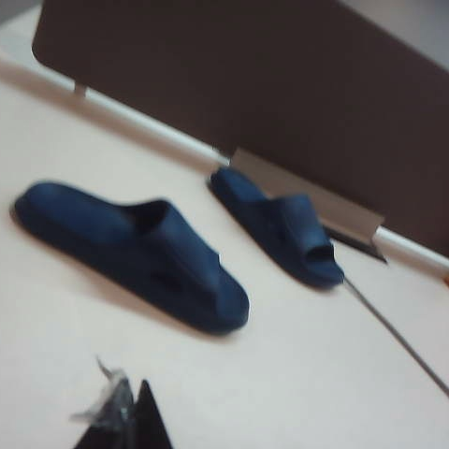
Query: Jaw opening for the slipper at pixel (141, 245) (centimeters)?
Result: ~10.5 centimeters.
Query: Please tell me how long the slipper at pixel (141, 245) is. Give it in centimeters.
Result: ~26.8 centimeters.
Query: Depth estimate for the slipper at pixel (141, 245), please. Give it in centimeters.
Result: ~42.5 centimeters.
